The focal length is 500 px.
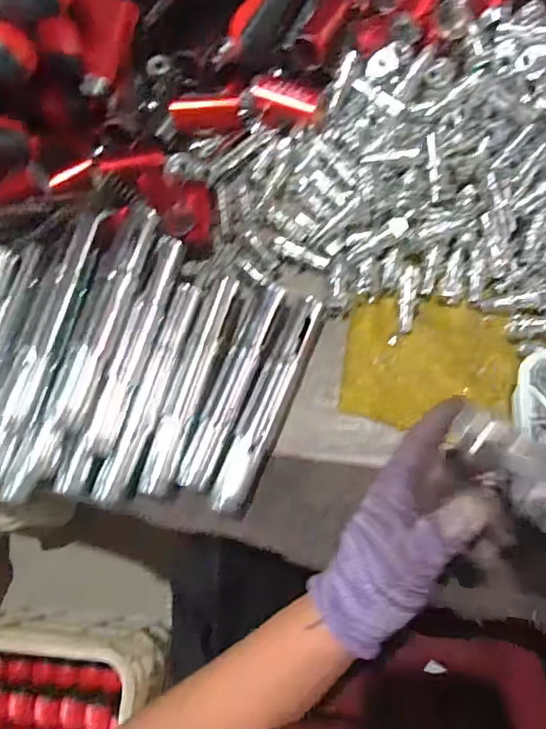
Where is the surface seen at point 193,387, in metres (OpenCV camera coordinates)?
(-0.061, 0.019, 0.390)

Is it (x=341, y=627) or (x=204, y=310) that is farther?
(x=204, y=310)

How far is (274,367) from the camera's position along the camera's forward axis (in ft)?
1.29

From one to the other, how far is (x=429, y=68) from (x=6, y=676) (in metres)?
0.89

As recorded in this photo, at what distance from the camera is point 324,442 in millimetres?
385

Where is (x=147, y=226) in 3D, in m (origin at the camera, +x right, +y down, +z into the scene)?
(-0.096, -0.107, 0.393)

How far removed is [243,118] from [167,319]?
0.722 feet

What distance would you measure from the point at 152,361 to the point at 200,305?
0.06 m

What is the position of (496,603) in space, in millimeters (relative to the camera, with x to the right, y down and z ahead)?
(157, 167, 339)

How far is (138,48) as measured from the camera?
554 millimetres

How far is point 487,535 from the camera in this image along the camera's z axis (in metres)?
0.28

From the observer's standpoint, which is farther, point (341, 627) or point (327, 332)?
point (327, 332)

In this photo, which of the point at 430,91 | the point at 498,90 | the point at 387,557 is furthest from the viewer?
the point at 430,91

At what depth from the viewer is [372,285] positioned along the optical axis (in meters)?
0.41

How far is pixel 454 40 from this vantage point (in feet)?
1.42

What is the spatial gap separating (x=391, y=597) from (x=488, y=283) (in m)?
0.27

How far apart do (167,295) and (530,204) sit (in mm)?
303

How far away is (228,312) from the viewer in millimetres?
416

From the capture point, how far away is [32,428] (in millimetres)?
354

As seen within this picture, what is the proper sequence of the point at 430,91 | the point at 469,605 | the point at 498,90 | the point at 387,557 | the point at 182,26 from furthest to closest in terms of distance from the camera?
the point at 182,26
the point at 430,91
the point at 498,90
the point at 469,605
the point at 387,557

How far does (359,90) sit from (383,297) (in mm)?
187

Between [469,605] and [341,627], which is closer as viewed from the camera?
[341,627]

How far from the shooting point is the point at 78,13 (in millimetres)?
422
